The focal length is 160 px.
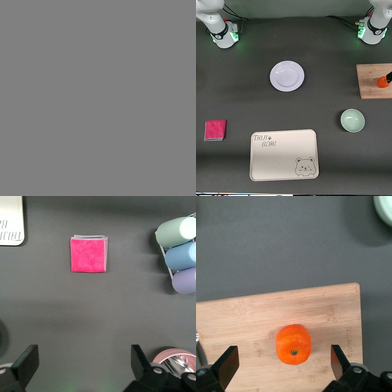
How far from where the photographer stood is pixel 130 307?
0.592 meters

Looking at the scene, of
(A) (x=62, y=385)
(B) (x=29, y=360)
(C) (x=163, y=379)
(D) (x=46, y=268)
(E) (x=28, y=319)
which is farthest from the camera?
(A) (x=62, y=385)

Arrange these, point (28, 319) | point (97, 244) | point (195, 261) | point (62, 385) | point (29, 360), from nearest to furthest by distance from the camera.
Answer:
1. point (29, 360)
2. point (195, 261)
3. point (97, 244)
4. point (28, 319)
5. point (62, 385)

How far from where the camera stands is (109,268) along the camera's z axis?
1.853ft

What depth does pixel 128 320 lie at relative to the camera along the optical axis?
603 millimetres

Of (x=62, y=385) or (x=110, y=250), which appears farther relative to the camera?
(x=62, y=385)

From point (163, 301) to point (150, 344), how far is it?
0.176 m

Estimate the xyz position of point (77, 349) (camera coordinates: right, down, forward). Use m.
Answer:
(-0.081, 0.224, 0.630)

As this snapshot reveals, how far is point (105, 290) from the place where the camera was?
1.907 feet

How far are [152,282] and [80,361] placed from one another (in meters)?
0.420

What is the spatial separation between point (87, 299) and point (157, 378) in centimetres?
49.6

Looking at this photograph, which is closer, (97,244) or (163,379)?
(163,379)

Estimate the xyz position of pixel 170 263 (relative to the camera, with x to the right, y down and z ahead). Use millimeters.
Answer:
(220, -92, 488)

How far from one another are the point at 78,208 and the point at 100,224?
9.1 cm

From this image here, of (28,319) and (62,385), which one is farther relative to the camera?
(62,385)

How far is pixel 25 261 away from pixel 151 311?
497 millimetres

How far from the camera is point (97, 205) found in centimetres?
52.4

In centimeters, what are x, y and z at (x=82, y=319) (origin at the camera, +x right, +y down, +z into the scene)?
(-5.9, 10.0, 60.5)

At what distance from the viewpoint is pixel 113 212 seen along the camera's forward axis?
1.733ft

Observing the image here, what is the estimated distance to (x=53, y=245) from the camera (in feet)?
1.807

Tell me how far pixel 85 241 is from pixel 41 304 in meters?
0.284

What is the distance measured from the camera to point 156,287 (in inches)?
22.73

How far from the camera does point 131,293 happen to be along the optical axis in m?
0.582
